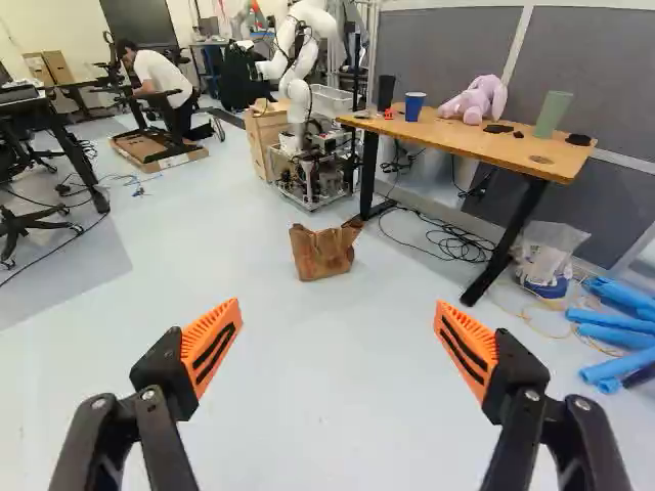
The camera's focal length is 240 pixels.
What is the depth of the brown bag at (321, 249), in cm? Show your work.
Real span ≈ 31.1 cm
Endpoints: (292, 253), (352, 246)
Apparent span = √((352 − 292)² + (253 − 246)²) = 60 px
Depth = focal length × real span / apparent span = 240 × 31.1 / 60 = 124.4 cm
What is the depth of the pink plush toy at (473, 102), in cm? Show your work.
Real span ≈ 18.4 cm
Endpoints: (464, 90), (487, 119)
Apparent span = √((487 − 464)² + (119 − 90)²) = 37 px
Depth = focal length × real span / apparent span = 240 × 18.4 / 37 = 119.4 cm
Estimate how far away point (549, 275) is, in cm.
115.7
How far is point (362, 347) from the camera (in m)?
1.037
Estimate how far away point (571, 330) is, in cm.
109.2
